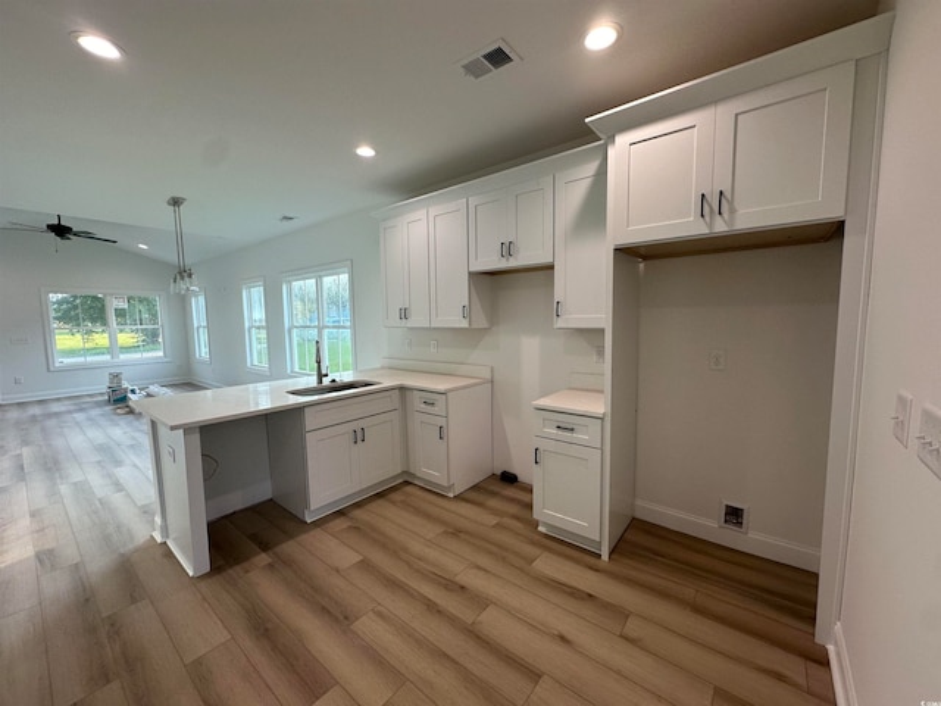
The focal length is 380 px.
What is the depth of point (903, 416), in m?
1.038
